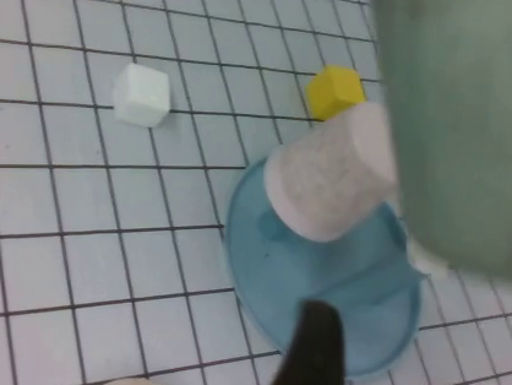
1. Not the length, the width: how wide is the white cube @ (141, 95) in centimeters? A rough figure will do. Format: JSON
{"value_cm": 4}
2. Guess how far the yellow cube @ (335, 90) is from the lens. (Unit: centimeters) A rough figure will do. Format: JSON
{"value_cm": 62}
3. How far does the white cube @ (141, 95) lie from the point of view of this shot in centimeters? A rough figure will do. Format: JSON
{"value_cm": 53}
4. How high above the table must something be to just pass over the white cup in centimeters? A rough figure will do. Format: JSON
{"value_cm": 15}
